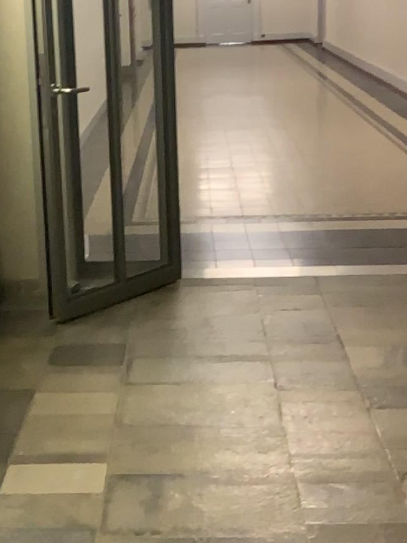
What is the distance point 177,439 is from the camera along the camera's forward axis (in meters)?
3.42

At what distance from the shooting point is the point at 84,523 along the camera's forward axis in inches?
115

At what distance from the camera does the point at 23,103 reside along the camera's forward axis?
4.38m

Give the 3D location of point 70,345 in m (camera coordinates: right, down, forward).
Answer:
(-0.56, 0.31, 4.23)

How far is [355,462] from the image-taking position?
10.7 ft

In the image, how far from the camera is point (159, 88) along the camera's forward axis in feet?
15.8

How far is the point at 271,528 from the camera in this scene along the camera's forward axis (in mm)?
2913

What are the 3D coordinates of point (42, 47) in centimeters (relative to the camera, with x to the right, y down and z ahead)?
(-69, -96, 420)

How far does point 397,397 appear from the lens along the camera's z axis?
370 cm

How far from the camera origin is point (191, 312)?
4575 mm

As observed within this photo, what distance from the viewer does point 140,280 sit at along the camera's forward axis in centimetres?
494
